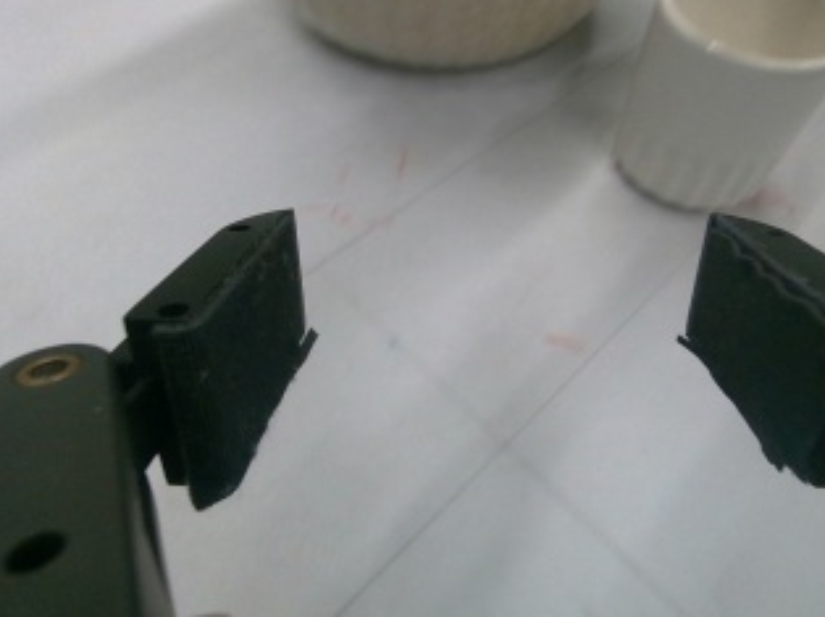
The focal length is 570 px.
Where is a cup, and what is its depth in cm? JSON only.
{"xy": [734, 98], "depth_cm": 18.0}
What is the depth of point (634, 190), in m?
0.235
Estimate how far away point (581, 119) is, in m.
0.256
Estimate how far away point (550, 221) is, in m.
0.224
